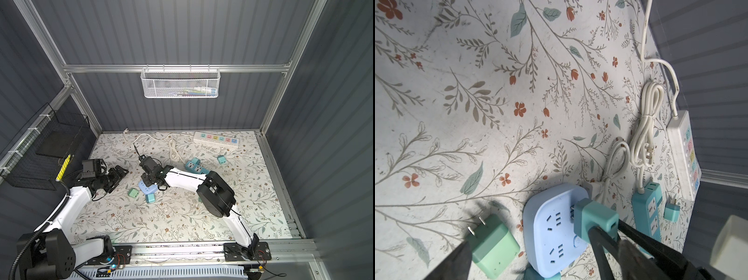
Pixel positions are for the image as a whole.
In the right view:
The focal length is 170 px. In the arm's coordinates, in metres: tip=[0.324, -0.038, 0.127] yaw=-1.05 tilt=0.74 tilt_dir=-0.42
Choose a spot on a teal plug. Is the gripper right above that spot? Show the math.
Teal plug: pixel (595, 219)
Where the gripper would land: (480, 197)
Error right in the picture ~ 0.099 m
Error up in the picture ~ -0.024 m
Picture right, in the arm's axes = (cos(yaw), sin(yaw)) = (cos(-1.05), sin(-1.05)) = (0.498, -0.867)
Picture up, in the arm's axes = (-sin(yaw), cos(yaw)) = (0.867, 0.498)
Move = error right * picture right + error up * picture up = 0.099 * (0.498, -0.867) + (-0.024) * (0.867, 0.498) = (0.028, -0.098) m
Target = tip + move = (0.324, -0.038) + (0.028, -0.098) = (0.352, -0.136) m
Length of the move = sqrt(0.028**2 + (-0.098)**2) = 0.102 m
Lined up (within 0.02 m)? 0.102 >= 0.02, so no
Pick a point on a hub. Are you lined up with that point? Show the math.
Hub: pixel (552, 232)
Where the gripper would land: (480, 197)
Error right in the picture ~ 0.076 m
Error up in the picture ~ -0.047 m
Picture right, in the arm's axes = (cos(yaw), sin(yaw)) = (cos(-1.05), sin(-1.05)) = (0.498, -0.867)
Picture up, in the arm's axes = (-sin(yaw), cos(yaw)) = (0.867, 0.498)
Move = error right * picture right + error up * picture up = 0.076 * (0.498, -0.867) + (-0.047) * (0.867, 0.498) = (-0.003, -0.089) m
Target = tip + move = (0.324, -0.038) + (-0.003, -0.089) = (0.321, -0.127) m
Length of the move = sqrt((-0.003)**2 + (-0.089)**2) = 0.089 m
Lined up (within 0.02 m)? 0.089 >= 0.02, so no
